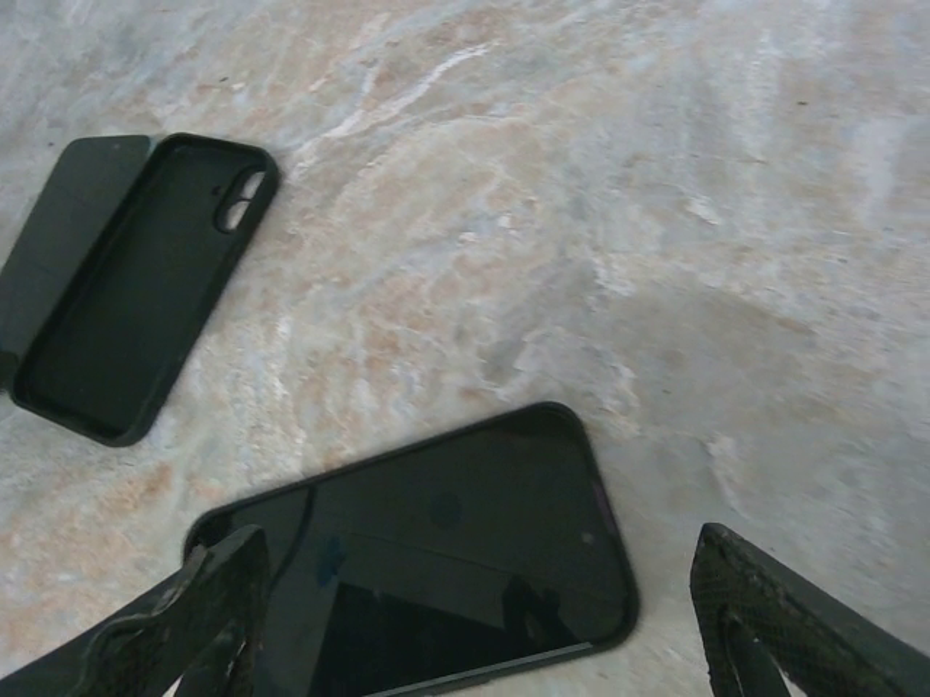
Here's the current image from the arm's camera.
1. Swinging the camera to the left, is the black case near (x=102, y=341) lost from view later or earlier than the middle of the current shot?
later
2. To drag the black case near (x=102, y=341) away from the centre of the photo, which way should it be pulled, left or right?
left
